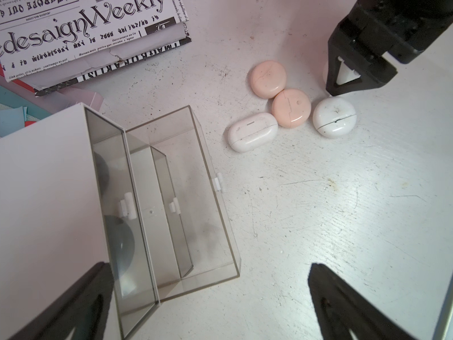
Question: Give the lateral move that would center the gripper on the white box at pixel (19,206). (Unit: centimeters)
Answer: 14.3 centimeters to the left

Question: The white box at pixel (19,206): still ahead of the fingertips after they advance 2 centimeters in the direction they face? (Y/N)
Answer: Y

